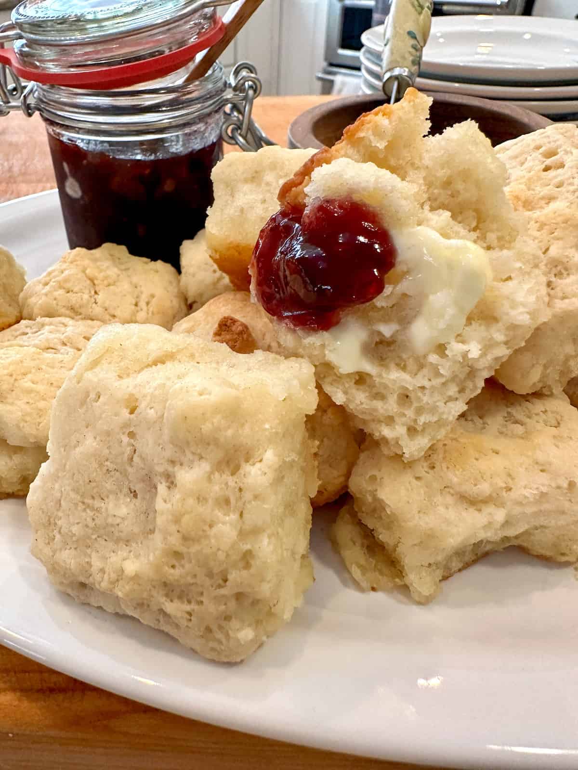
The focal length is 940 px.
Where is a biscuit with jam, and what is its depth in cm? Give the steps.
Location: (402, 277)
Opposite edges: (393, 453), (414, 96)
Size in the image = √((414 - 393)² + (453 - 96)²) = 358 px
Real size ≈ 7.4 cm
Depth = focal length × real size / size in the image = 940 × 7.4 / 358 = 19.4 cm
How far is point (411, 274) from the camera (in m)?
0.192
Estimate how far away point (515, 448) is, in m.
0.202
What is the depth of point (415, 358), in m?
0.194
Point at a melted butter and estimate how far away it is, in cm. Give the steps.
Location: (427, 283)
Opposite edges: (335, 367), (479, 247)
Size in the image = √((479 - 335)² + (367 - 247)²) = 187 px
Real size ≈ 3.8 cm
Depth = focal length × real size / size in the image = 940 × 3.8 / 187 = 19.1 cm
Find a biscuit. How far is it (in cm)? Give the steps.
Location: (179, 488)
Opposite edges: (138, 327), (223, 659)
Size in the image = √((223 - 138)² + (659 - 327)²) = 343 px
Real size ≈ 6.6 cm
Depth = focal length × real size / size in the image = 940 × 6.6 / 343 = 18.1 cm
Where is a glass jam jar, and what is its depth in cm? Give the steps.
Location: (135, 161)
Opposite edges: (69, 241), (218, 64)
Size in the image = √((218 - 69)² + (241 - 64)²) = 231 px
Real size ≈ 6.5 cm
Depth = focal length × real size / size in the image = 940 × 6.5 / 231 = 26.5 cm
